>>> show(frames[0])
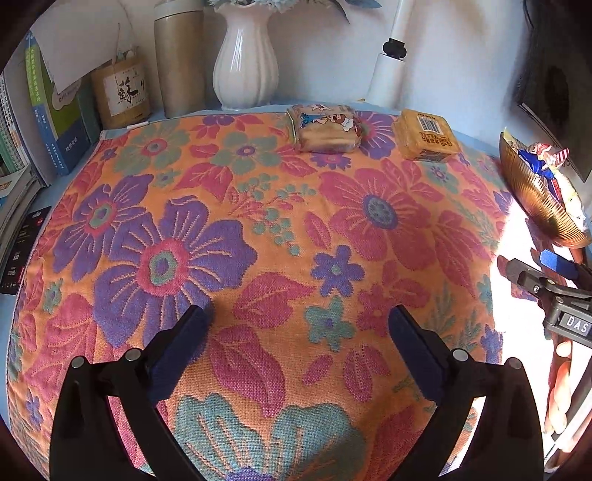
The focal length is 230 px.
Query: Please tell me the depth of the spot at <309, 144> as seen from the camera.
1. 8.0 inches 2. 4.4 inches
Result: 1
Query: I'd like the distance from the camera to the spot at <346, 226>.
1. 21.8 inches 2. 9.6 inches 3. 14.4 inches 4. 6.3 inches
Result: 4
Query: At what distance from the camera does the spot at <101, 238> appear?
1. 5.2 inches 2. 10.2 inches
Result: 1
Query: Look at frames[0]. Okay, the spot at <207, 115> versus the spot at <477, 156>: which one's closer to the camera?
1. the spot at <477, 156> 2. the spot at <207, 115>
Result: 2
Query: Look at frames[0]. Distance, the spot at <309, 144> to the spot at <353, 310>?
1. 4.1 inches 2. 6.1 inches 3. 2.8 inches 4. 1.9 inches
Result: 2
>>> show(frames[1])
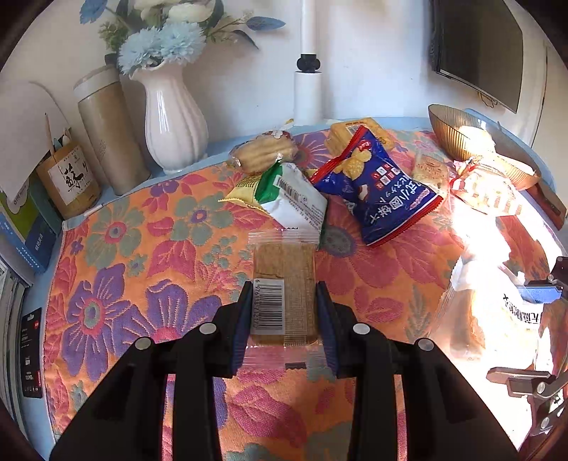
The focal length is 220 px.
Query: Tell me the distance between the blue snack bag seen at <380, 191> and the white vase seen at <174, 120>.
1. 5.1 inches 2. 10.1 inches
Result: 2
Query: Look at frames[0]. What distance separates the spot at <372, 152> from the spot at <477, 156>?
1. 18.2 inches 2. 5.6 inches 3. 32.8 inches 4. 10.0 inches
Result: 4
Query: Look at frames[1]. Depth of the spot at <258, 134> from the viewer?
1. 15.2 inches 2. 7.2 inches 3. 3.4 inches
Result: 1
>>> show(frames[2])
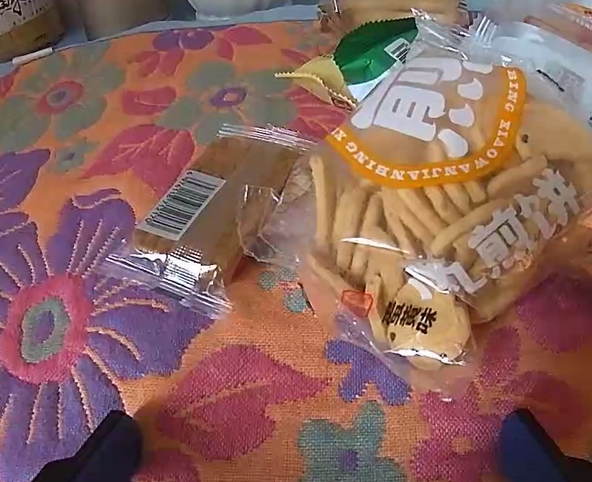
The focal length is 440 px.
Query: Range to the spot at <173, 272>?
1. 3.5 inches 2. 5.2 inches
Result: 2
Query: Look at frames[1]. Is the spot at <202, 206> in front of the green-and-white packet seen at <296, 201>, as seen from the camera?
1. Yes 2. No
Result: 2
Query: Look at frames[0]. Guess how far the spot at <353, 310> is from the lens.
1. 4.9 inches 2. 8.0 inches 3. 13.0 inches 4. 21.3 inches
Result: 1
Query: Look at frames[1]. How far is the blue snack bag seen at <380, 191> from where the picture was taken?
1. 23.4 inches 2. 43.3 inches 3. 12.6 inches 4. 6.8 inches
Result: 4
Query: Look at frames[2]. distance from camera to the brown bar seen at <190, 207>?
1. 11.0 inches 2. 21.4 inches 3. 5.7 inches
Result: 3
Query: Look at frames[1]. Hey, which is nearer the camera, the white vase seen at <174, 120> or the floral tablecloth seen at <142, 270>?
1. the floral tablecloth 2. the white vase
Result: 1
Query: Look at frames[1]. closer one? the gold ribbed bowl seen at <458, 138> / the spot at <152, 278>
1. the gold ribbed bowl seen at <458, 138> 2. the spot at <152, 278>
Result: 2
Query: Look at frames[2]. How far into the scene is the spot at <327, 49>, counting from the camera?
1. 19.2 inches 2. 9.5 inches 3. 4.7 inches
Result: 2
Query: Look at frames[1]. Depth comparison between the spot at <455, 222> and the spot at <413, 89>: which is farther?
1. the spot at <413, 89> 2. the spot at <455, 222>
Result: 1
